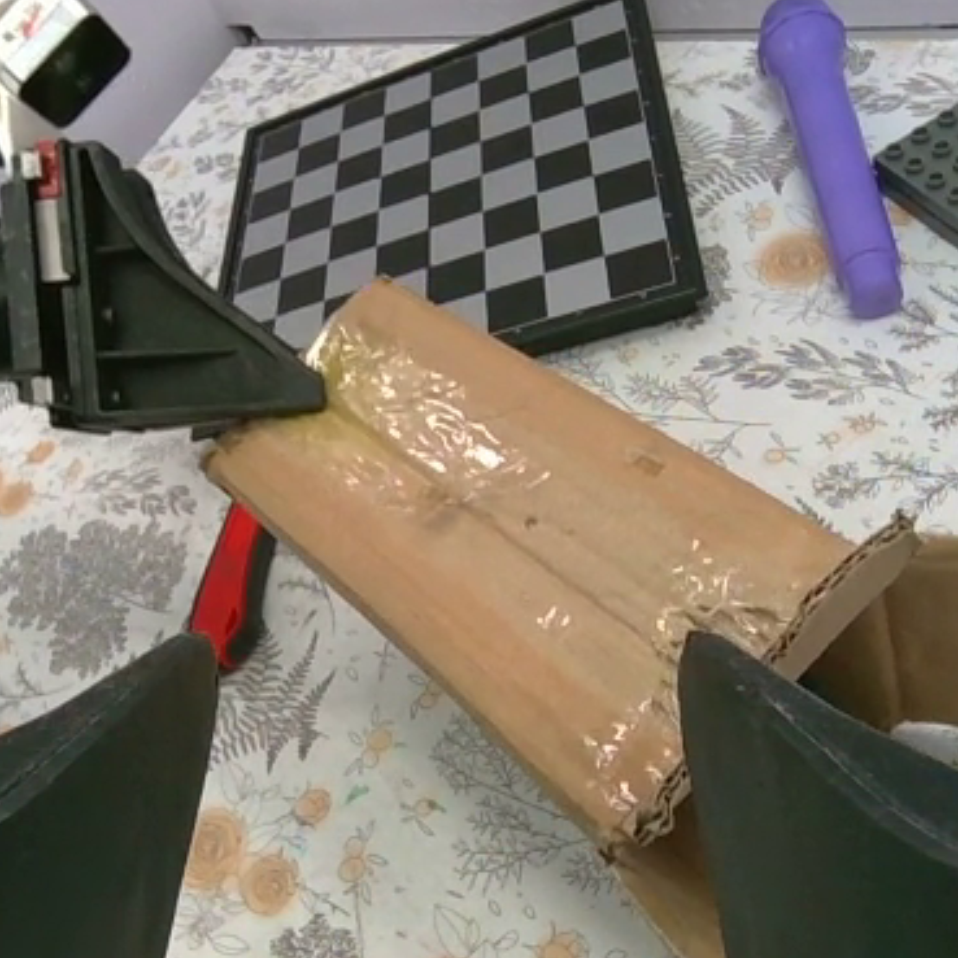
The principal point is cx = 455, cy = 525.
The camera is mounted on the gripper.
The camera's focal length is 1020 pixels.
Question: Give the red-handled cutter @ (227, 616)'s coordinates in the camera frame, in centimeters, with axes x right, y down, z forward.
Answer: (-11.9, 4.8, 53.5)

